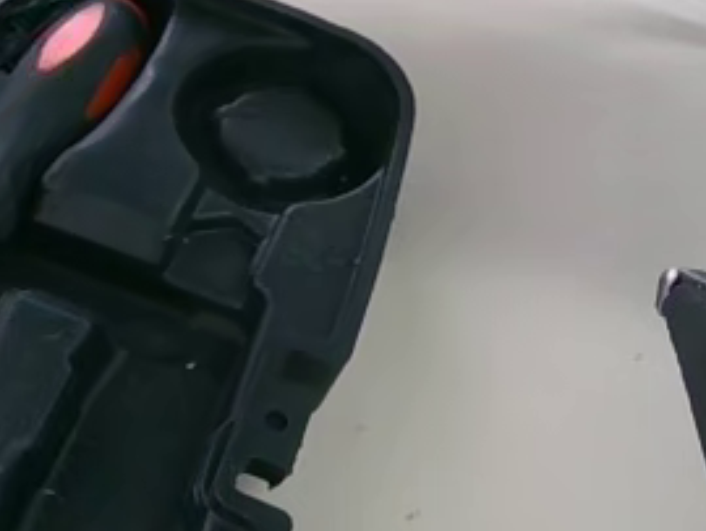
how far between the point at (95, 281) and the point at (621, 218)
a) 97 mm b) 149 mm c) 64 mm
b)

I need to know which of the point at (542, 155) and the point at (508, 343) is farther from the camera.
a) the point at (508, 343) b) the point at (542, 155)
b)

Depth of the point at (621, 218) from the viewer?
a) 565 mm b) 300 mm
b)

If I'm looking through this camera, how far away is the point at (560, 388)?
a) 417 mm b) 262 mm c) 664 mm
b)

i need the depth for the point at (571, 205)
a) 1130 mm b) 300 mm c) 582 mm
b)

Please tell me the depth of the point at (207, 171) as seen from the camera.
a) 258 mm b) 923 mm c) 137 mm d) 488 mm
a)

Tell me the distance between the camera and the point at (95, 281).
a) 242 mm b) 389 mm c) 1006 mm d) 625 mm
a)

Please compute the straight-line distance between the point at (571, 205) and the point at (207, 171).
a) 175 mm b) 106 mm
b)

